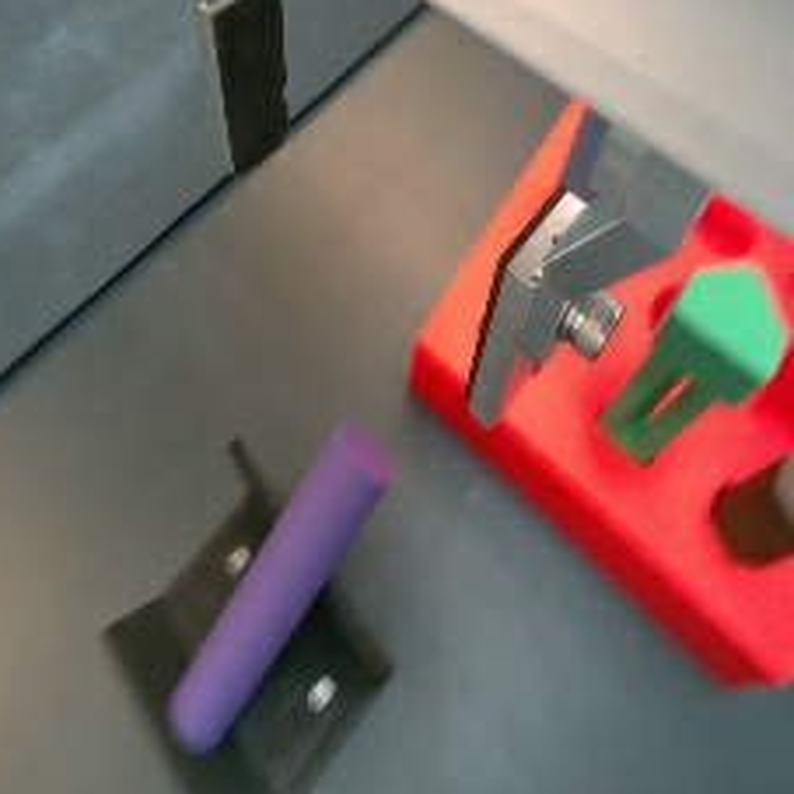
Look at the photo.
Prompt: Which is closer to where the photo was taken from, the dark fixture or the long purple peg located at (285, 578)?
Response: The long purple peg

Prompt: Pick the farther one: the red board or the green peg located at (711, 348).
Response: The red board

Prompt: How long is it, the green peg located at (711, 348)?
Response: 10.1 centimetres

